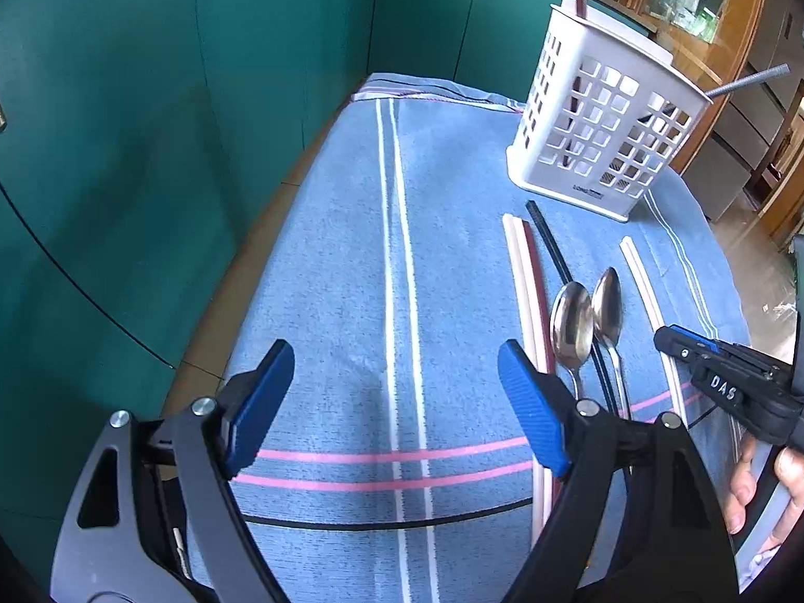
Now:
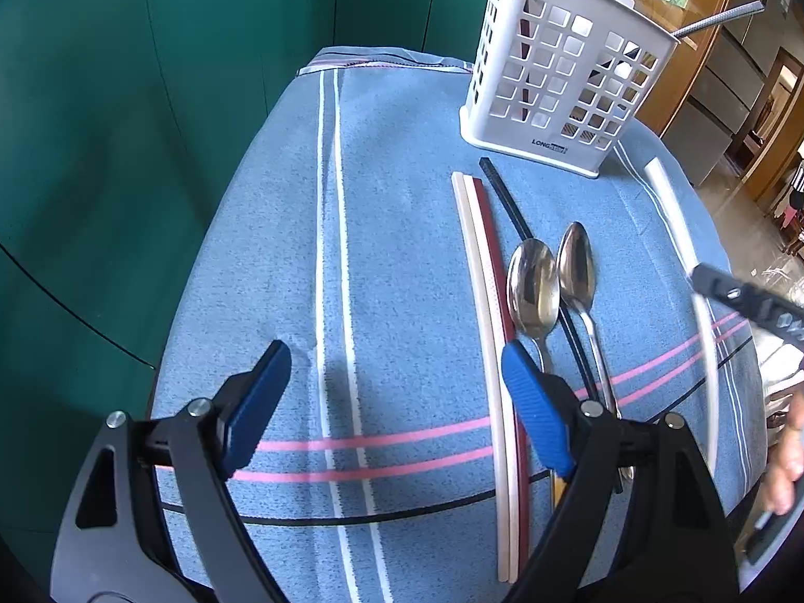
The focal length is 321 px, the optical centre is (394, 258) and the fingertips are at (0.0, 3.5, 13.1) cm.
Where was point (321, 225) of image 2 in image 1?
[388, 257]
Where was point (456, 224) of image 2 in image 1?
[507, 263]
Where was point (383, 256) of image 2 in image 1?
[445, 289]
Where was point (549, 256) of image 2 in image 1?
[588, 299]
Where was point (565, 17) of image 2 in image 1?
[616, 77]
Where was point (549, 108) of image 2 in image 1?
[591, 158]
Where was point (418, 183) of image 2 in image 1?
[473, 222]
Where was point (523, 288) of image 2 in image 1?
[565, 327]
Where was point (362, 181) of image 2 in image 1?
[423, 216]
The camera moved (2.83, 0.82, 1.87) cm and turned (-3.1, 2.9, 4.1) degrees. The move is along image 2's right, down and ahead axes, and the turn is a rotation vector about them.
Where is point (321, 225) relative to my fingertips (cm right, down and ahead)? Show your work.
In image 1: (388, 257)
Lens distortion: small
With the camera's turn undone = (388, 257) rotated by (3.1, -2.9, -4.1) degrees = (371, 241)
Disparity in x = 371 - 321 = 50 px
Pixels from centre = 371 - 394 = -23 px
Depth = (focal length * move right - pixels from centre * move ahead) / disparity = (321 * 2.83 - (-23) * 1.87) / 50 = (908.43 - (-43.01)) / 50 = 951.44 / 50 = 19.0 cm
Right of the camera: about -4.5 cm
Down from the camera: about -2.0 cm
From the fingertips = (right, down, depth) - fingertips = (-4.5, -2.0, 19.0) - (0.0, 3.5, 13.1) = (-4.5, -5.5, 5.9) cm
Between the fingers? no
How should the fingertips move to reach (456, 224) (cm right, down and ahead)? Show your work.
In image 1: (507, 263)
Lens distortion: too large to triangulate
Depth: about 19.6 cm
Right of the camera = (x - centre x) * depth / focal length = (456 - 394) * 19.6 / 321 = 3.8 cm
Down from the camera = (y - centre y) * depth / focal length = (224 - 258) * 19.6 / 321 = -2.1 cm
From the fingertips = (right, down, depth) - fingertips = (3.8, -2.1, 19.6) - (0.0, 3.5, 13.1) = (3.8, -5.6, 6.5) cm
Between the fingers? no
